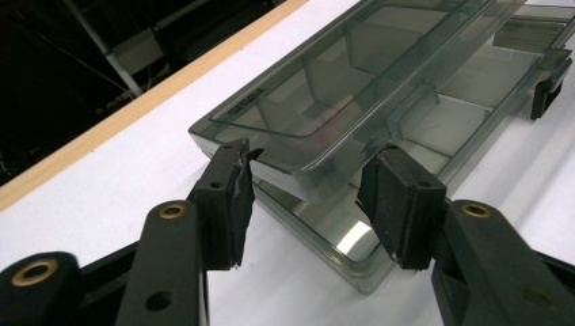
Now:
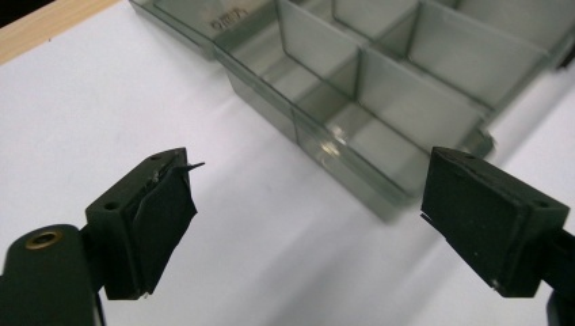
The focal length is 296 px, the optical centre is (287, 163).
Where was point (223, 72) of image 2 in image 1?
hidden
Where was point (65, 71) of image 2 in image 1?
[99, 174]
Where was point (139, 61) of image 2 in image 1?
[154, 159]
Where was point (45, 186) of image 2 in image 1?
hidden
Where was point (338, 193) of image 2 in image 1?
[315, 265]
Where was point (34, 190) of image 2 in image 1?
hidden
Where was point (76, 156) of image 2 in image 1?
[94, 247]
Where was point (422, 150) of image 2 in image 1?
hidden
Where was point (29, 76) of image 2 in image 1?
[72, 182]
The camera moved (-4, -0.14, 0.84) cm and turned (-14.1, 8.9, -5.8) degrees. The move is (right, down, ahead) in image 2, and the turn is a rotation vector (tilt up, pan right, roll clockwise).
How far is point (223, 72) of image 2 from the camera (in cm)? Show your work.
In image 1: hidden, so can't triangulate
Depth: about 20.5 cm
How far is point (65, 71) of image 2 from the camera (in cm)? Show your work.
In image 1: (99, 174)
Lens distortion: small
Without the rotation = (99, 174) rotated by (14.1, -8.9, 5.8) degrees = (23, 72)
Shift in x = 23 - 65 = -42 px
Pixels from centre = 23 - 287 = -264 px
Depth = (focal length * move right - pixels from centre * move ahead) / shift = (296 * (-4) - (-264) * 0.84) / (-42) = (-1184 - (-221.76)) / (-42) = -962.24 / (-42) = 22.9 cm
